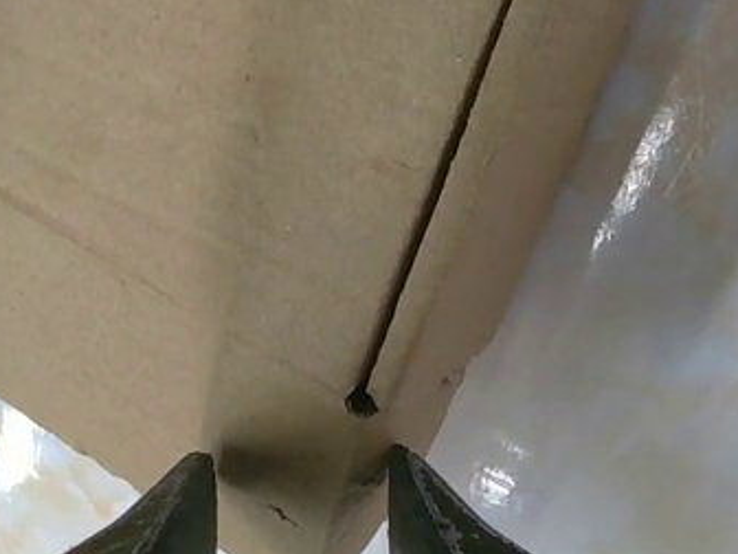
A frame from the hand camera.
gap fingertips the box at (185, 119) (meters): 0.061
